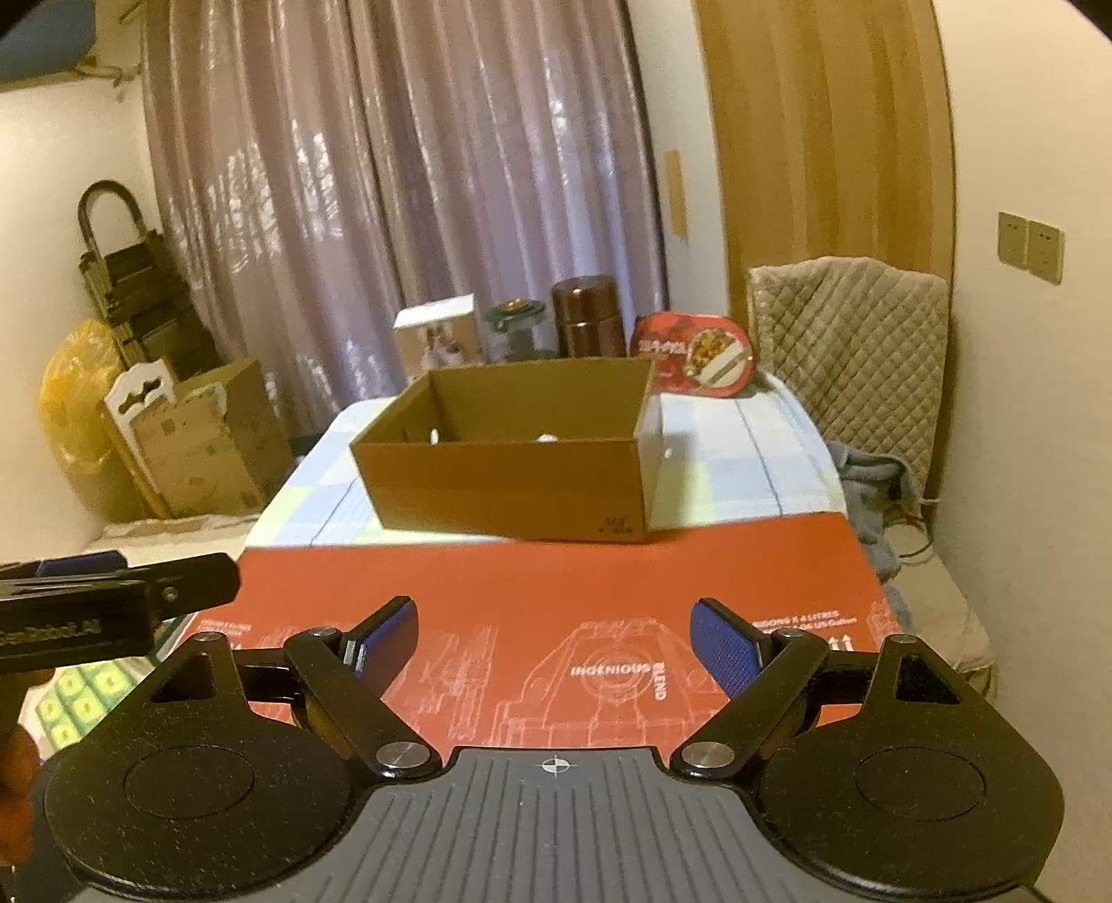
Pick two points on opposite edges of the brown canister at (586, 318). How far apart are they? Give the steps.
True size ~ 10.3 cm
Edges: (556, 323), (620, 314)
Size in pixels = sqrt((620 - 556)**2 + (323 - 314)**2) = 65 px
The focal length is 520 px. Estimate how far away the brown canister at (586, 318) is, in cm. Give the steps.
Distance = focal length * true size / size in pixels = 520 * 10.3 / 65 = 82.4 cm
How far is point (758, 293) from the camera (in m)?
0.78
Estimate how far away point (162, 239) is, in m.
1.54
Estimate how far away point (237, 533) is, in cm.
118.7
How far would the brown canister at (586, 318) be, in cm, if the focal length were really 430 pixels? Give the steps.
Distance = focal length * true size / size in pixels = 430 * 10.3 / 65 = 68.1 cm
